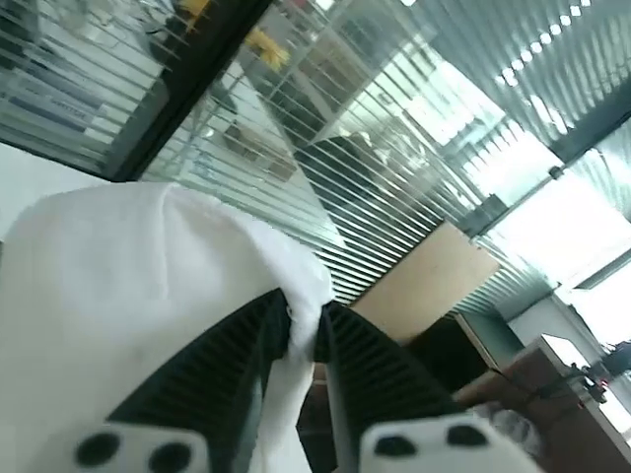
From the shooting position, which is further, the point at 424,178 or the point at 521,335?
the point at 521,335

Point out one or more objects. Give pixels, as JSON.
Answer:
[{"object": "white shirt", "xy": [129, 286]}]

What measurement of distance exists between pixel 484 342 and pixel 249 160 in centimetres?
108.7

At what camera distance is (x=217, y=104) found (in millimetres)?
702

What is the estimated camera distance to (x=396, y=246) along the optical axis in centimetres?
121.9

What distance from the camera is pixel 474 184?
3.733 ft

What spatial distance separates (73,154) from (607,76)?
43.79 inches

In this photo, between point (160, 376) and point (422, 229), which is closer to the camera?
point (160, 376)

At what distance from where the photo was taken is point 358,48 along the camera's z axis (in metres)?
0.725

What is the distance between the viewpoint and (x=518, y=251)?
1488mm

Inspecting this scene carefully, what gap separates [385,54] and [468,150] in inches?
14.80

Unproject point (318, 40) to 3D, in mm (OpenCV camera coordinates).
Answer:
(-8, -303, 688)

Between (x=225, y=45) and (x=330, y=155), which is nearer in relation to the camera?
(x=225, y=45)

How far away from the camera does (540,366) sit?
1.042 metres

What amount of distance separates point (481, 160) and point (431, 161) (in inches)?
6.12

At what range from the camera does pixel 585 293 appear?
1751mm

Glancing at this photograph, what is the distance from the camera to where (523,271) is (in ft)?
5.312

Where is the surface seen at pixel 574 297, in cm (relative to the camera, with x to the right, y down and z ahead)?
(99.2, 23.9, 177.0)
